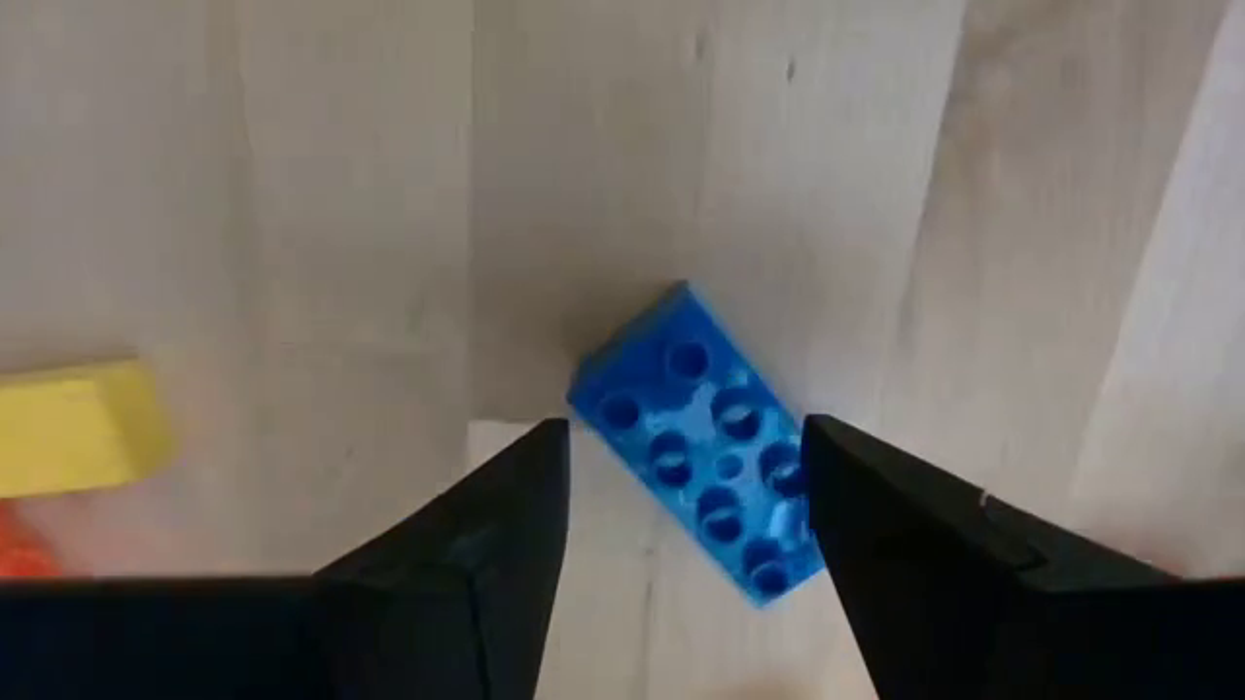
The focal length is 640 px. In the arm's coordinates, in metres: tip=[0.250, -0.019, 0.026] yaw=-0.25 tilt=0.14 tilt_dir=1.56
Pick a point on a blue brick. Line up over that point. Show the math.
Blue brick: at (724, 492)
Spot straight below the gripper: (678, 432)
Gap right in the picture ≈ 0.010 m
Gap up in the picture ≈ -0.013 m
Picture right, in the arm's axes = (cos(yaw), sin(yaw)) = (cos(-0.25), sin(-0.25)) = (0.969, -0.247)
Picture up, in the arm's axes = (-sin(yaw), cos(yaw)) = (0.247, 0.969)
Move = gap right * picture right + gap up * picture up = 0.010 * (0.969, -0.247) + (-0.013) * (0.247, 0.969) = (0.006, -0.015) m
Goal = tip + move = (0.250, -0.019) + (0.006, -0.015) = (0.256, -0.034) m
Distance to move = sqrt(0.006^2 + (-0.015)^2) = 0.016 m
Lined up already (within 0.02 m)? 0.016 < 0.02, so yes
